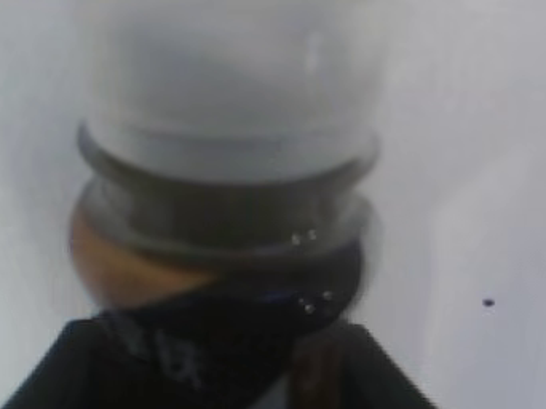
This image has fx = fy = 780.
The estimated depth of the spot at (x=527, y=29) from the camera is 11.9cm.
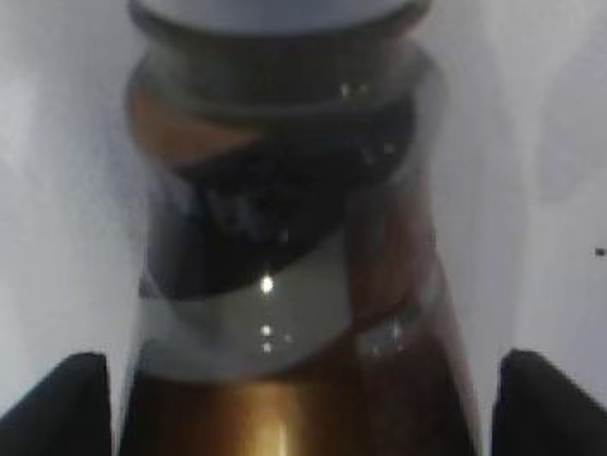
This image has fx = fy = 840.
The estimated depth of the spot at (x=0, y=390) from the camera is 16.0cm.
